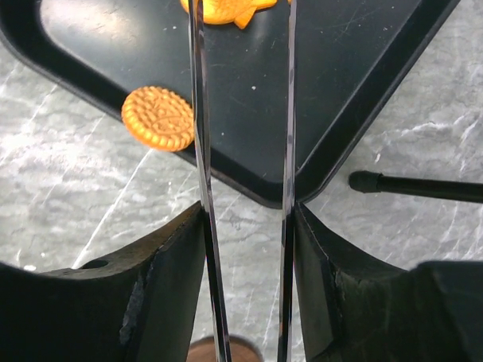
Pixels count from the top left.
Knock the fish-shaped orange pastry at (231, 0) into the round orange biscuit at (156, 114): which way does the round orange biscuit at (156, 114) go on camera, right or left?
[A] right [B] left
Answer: B
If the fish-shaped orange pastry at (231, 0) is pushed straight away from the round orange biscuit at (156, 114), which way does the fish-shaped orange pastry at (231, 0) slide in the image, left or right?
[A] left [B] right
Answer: B
